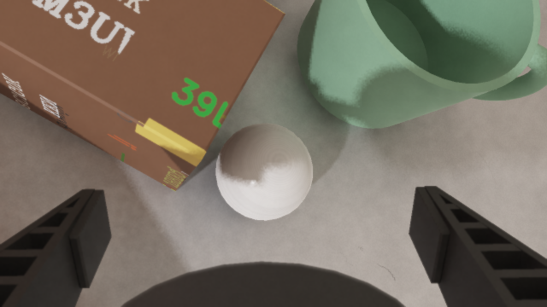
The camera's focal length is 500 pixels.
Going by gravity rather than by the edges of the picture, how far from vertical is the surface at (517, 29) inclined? Approx. 4°.
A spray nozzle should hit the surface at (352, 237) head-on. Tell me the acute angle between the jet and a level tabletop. Approx. 90°.
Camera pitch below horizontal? Approx. 67°.
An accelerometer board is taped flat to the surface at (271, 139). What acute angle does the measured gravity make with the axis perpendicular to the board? Approx. 28°.
